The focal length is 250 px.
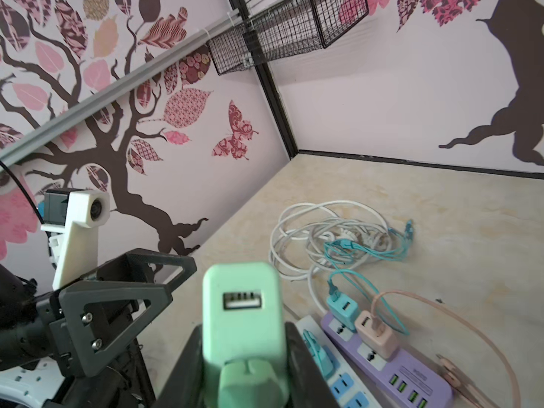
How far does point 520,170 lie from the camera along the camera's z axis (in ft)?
1.762

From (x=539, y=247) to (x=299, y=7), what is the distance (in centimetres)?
62.2

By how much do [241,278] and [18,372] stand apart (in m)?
0.473

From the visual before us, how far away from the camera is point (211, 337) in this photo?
0.245ft

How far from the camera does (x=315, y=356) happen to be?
350 millimetres

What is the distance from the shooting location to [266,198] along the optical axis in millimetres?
776

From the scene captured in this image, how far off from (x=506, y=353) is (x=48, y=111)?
2.805 ft

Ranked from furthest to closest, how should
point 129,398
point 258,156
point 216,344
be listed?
point 258,156
point 129,398
point 216,344

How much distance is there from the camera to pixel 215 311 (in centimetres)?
7.6

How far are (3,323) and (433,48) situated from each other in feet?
2.448

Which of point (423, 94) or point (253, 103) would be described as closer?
point (423, 94)

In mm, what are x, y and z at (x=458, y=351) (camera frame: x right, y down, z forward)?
(233, 174, 353)

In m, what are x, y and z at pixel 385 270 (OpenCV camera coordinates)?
(0.195, 0.109, 0.467)

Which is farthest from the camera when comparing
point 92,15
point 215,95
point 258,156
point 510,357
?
point 258,156

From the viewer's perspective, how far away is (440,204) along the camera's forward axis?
0.528 m

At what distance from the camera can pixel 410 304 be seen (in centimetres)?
41.4

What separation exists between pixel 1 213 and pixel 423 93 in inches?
36.95

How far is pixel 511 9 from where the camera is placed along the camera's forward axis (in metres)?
0.423

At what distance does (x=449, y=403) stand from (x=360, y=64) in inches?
23.84

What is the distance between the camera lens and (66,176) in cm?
53.5

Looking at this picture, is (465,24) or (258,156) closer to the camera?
(465,24)

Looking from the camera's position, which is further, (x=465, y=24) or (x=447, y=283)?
(x=465, y=24)

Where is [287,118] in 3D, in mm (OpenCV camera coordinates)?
(50, -286, 893)
